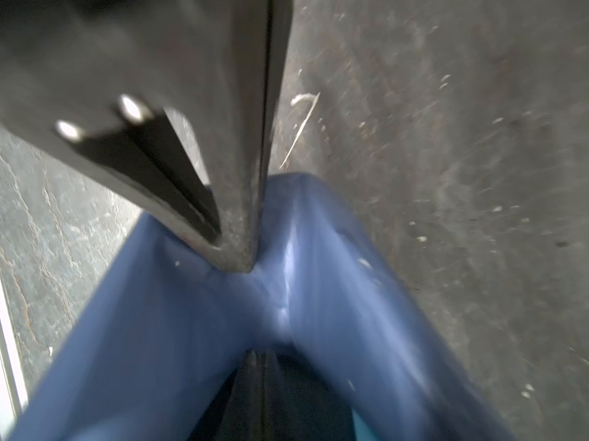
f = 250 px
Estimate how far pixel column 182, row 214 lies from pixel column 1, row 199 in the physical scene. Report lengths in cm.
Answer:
27.6 cm.
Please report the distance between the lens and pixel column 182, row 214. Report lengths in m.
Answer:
0.075 m.
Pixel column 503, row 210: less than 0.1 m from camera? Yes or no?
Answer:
No.
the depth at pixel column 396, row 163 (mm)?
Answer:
235 mm.
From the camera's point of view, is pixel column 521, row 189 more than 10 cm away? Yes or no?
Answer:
Yes.
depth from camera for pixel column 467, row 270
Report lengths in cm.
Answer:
25.0 cm.
